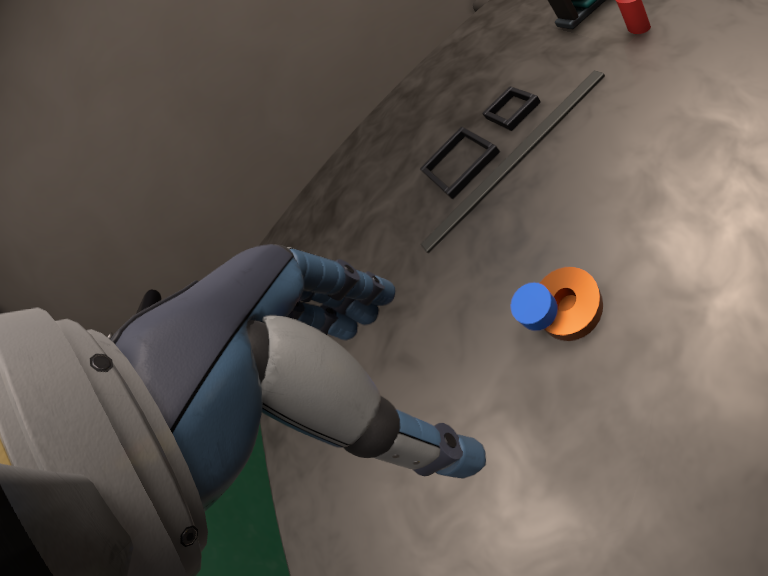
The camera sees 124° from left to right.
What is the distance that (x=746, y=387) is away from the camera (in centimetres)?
14.2

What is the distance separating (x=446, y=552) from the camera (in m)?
0.243

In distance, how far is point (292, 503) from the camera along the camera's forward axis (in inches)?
15.47

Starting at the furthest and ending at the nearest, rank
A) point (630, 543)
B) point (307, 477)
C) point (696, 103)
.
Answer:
point (307, 477) > point (696, 103) > point (630, 543)

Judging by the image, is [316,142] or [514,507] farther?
[316,142]

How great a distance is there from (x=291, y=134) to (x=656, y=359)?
147.9 cm

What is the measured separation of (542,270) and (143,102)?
1505 millimetres

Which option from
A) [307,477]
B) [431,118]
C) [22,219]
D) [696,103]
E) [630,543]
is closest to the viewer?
[630,543]

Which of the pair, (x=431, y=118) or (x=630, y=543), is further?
(x=431, y=118)

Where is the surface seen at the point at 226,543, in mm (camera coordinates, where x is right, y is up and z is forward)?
(-343, -557, 580)

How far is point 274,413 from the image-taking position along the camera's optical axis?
0.078 m

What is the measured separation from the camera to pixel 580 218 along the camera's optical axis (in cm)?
28.9

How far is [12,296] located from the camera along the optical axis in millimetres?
1217

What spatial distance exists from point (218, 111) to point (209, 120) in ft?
0.172

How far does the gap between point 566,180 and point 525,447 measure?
255 mm

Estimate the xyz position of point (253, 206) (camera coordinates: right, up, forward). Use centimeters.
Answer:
(-59.5, 37.1, 151.4)

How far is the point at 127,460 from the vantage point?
0.109 ft

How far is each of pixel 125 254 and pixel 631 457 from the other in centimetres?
190.1

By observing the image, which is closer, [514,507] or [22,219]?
[514,507]

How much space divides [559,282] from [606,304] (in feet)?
0.144

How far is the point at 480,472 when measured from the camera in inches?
10.28

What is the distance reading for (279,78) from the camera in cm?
119.5

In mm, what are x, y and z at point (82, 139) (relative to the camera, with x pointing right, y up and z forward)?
(-1257, 619, 1008)
